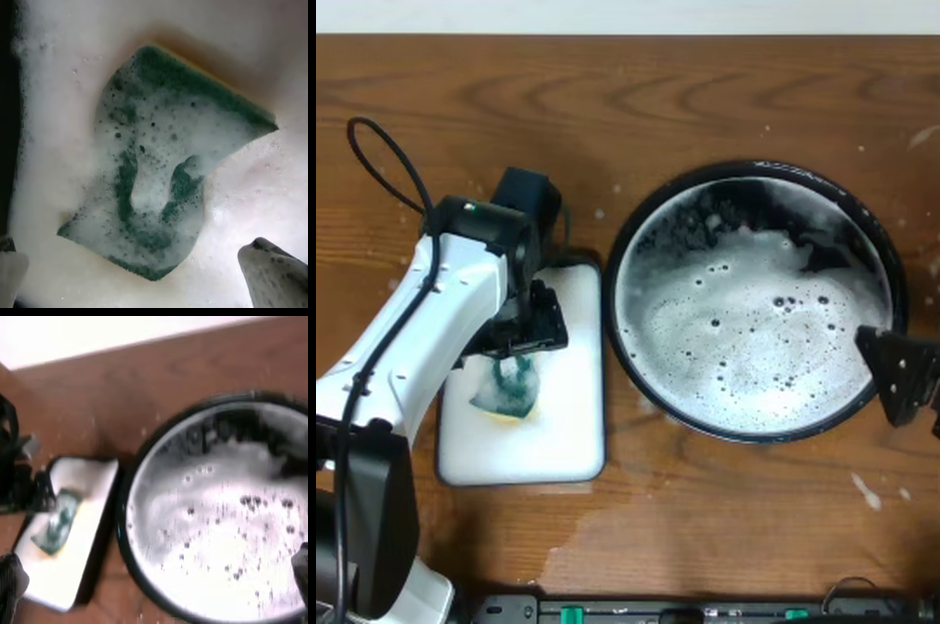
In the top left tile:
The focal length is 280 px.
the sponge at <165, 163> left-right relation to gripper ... right
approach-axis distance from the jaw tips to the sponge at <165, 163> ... 51 mm
